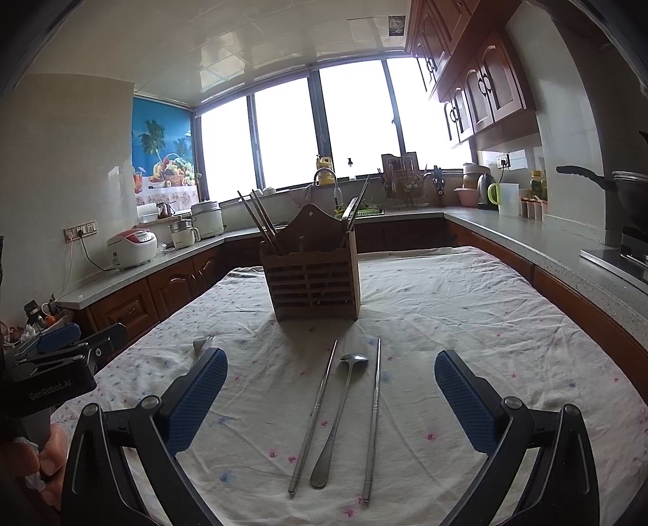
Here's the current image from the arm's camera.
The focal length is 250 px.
Please estimate how far the spot at x=440, y=156 lies from the spot at x=347, y=77.
Options: 1114 millimeters | 594 millimeters
=> 1114 millimeters
From this vantage point, how far off is the spot at x=150, y=299?
Options: 988 millimeters | 467 millimeters | 2088 millimeters | 4413 millimeters
=> 988 millimeters
The spot at x=347, y=77 and the spot at x=473, y=181: which is further from the camera?
Options: the spot at x=347, y=77 | the spot at x=473, y=181
=> the spot at x=347, y=77
Range to the spot at x=440, y=156?
Options: 878 millimeters | 1800 millimeters
=> 1800 millimeters
Am I right that the spot at x=361, y=281 is closer to the camera than the spot at x=531, y=208, or not?
Options: No | Yes
=> Yes
Find the distance between the spot at x=531, y=208 and the spot at x=486, y=228.
Options: 763 millimeters | 409 millimeters
=> 409 millimeters
